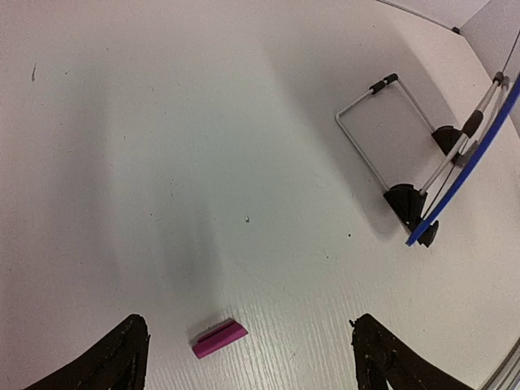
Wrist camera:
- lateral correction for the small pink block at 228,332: left
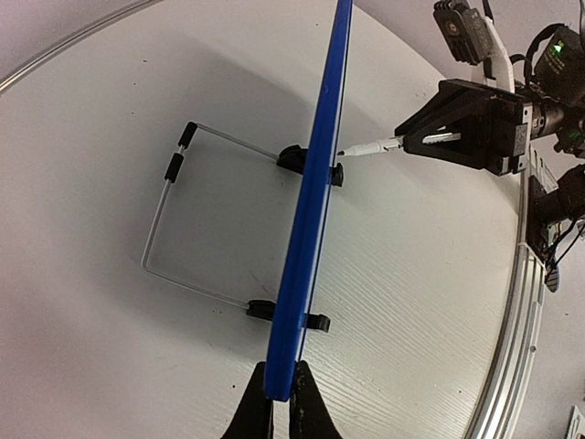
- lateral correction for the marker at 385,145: right
